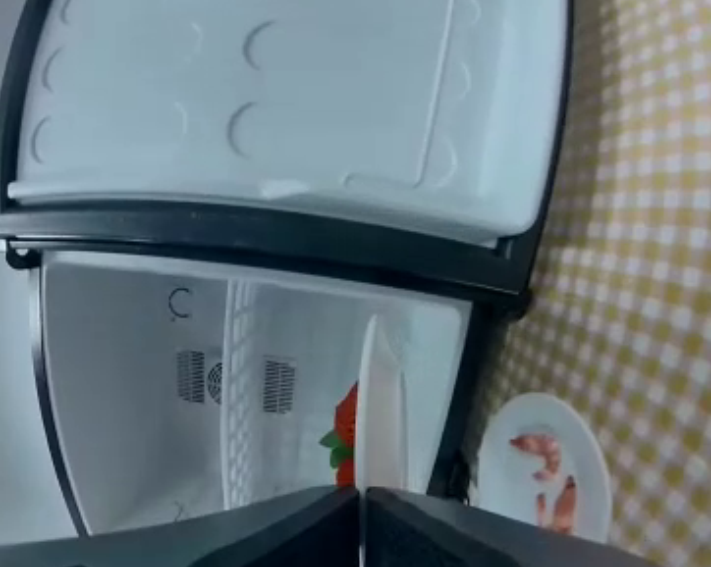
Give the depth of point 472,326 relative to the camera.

25.7cm

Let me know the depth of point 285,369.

45.7cm

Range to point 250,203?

18.0cm

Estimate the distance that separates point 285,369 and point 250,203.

33.8cm

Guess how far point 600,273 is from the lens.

17.0cm

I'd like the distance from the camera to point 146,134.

17.0cm

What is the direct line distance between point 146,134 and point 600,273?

31.4cm

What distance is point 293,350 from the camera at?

45.7cm

